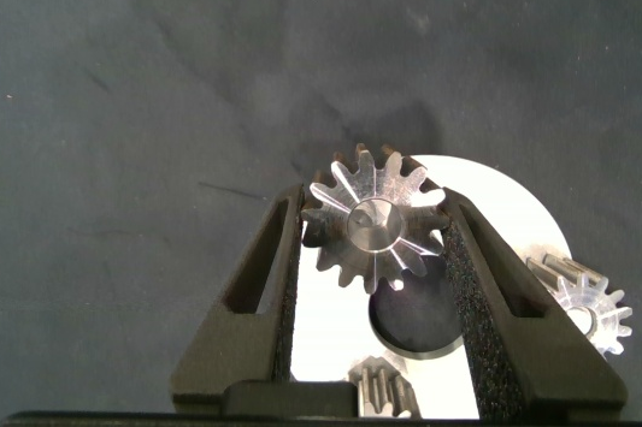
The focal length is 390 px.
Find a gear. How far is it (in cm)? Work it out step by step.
Position in the image: (377, 218)
Edge pixels: (322, 183), (423, 255)
Apparent size = sqrt((423 - 322)^2 + (255 - 183)^2) = 124 px
True size: about 3.6 cm
Distance from the camera = focal length * true size / apparent size = 390 * 3.6 / 124 = 11.3 cm
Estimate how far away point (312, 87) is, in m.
0.170
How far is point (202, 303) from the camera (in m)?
0.185
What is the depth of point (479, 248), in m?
0.100
